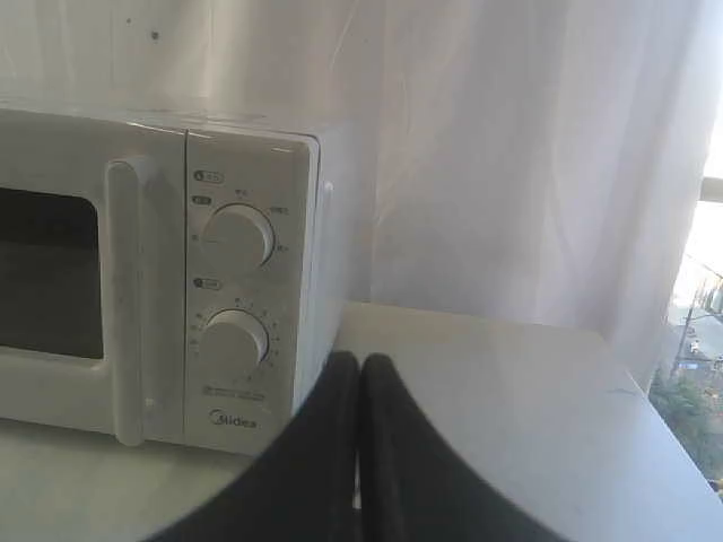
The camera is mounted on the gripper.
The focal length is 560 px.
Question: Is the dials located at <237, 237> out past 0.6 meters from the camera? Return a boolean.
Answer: false

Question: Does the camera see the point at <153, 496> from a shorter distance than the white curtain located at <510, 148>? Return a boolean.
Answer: true

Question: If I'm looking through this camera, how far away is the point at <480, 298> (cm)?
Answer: 71.5 centimeters, roughly.

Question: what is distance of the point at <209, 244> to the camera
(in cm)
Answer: Approximately 35.7 centimeters.

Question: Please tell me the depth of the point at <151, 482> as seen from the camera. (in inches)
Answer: Its depth is about 15.9 inches.

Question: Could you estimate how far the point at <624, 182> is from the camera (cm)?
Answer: Somewhere near 64.7 centimeters.

